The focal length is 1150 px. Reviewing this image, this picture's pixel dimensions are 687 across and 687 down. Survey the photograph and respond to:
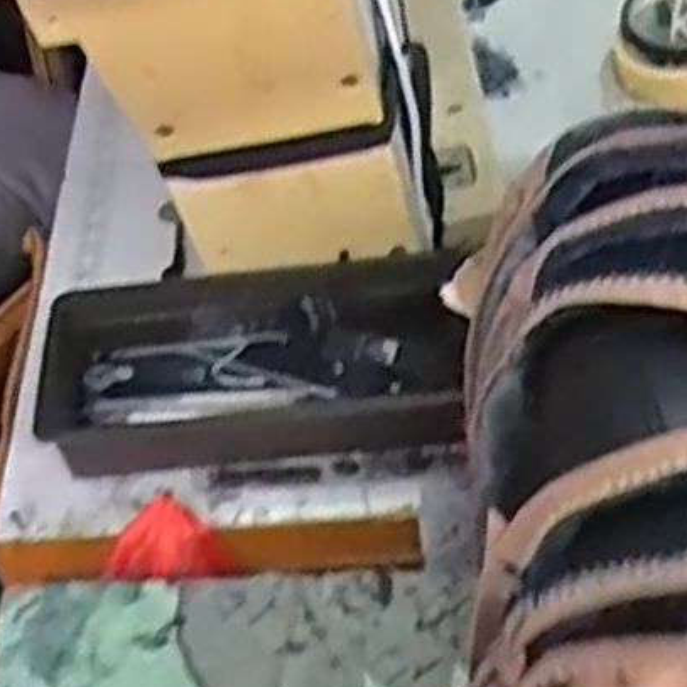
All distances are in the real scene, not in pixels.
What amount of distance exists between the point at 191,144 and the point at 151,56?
80mm

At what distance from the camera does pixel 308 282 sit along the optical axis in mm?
720

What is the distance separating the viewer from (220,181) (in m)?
0.67

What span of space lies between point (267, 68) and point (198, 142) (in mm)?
73

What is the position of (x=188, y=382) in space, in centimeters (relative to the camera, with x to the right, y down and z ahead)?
(-9.8, 2.5, 72.2)

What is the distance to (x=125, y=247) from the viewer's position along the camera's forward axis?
82.4 centimetres

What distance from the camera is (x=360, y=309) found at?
0.72 metres

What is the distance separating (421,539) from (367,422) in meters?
0.07

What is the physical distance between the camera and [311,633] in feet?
1.94

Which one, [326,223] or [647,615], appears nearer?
[647,615]

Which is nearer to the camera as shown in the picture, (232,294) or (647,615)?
(647,615)

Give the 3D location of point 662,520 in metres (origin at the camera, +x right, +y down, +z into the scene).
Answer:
(0.123, 0.069, 0.453)

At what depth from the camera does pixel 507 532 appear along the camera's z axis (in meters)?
0.48

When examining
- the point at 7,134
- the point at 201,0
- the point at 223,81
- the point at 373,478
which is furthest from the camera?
the point at 7,134

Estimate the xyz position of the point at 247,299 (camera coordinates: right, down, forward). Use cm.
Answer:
(-6.1, -2.8, 72.5)

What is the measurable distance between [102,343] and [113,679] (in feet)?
0.76

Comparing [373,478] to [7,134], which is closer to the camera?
[373,478]

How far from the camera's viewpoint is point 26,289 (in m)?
0.85

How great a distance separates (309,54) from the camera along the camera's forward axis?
23.27 inches

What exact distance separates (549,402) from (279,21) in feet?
0.74

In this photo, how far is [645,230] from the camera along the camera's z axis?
54.0 centimetres

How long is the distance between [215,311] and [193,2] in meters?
0.24

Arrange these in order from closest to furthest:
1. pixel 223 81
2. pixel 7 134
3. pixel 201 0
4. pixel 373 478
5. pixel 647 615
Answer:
pixel 647 615, pixel 201 0, pixel 223 81, pixel 373 478, pixel 7 134
